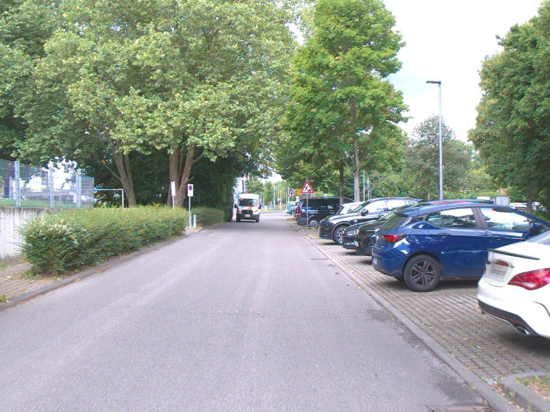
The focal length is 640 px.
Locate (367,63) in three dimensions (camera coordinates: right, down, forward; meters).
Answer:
(4.07, -5.98, 27.99)

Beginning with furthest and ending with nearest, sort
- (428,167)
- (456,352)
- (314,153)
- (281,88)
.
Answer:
(428,167), (281,88), (314,153), (456,352)

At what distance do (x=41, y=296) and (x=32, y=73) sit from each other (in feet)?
111

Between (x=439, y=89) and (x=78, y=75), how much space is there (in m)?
24.1

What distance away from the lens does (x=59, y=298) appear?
417 inches

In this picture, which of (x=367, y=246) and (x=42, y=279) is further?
(x=367, y=246)

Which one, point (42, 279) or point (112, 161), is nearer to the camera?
point (42, 279)

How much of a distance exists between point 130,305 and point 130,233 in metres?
7.70

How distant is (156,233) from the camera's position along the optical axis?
72.7 ft

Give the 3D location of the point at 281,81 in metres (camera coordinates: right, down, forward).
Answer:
(0.43, -8.36, 44.71)

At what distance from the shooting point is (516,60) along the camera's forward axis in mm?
30181

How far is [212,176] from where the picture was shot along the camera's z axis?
162 ft

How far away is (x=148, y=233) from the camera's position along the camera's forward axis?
21048mm

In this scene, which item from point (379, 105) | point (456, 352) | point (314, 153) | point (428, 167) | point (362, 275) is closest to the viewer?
point (456, 352)

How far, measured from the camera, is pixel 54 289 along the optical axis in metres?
11.4

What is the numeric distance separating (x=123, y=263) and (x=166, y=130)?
19.7 m

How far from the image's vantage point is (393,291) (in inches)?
447

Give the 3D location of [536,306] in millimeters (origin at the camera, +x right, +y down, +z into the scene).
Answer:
(2498, 916, 6065)

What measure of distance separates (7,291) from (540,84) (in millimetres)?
25393

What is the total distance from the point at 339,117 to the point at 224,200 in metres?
19.0

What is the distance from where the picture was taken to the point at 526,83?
29.8 metres

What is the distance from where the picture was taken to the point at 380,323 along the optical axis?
8.48m
